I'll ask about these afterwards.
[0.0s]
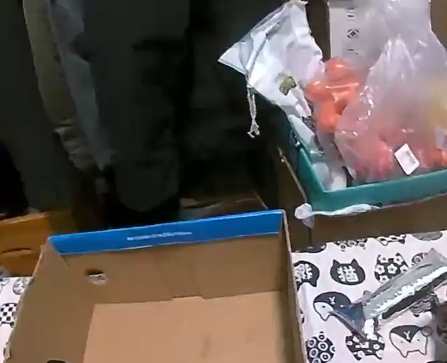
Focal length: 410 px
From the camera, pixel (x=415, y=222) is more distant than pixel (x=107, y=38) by 11.5 centimetres.
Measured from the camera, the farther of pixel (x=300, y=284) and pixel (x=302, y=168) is pixel (x=302, y=168).
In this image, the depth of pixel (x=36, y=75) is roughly 55.2 centimetres.
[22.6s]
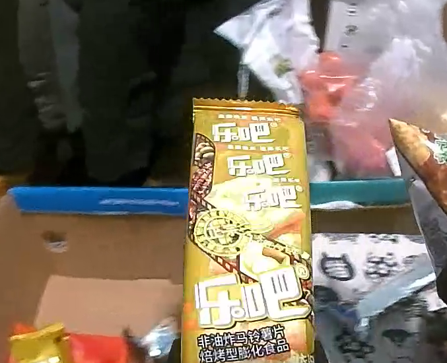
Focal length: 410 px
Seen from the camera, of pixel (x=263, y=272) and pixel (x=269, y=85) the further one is pixel (x=269, y=85).
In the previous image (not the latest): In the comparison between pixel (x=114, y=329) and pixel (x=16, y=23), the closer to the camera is pixel (x=114, y=329).
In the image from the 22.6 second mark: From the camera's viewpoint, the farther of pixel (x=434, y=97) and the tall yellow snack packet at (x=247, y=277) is pixel (x=434, y=97).
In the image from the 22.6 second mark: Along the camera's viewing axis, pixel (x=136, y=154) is 58.0 centimetres out.
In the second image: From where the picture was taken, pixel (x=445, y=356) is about 31.1 centimetres away.
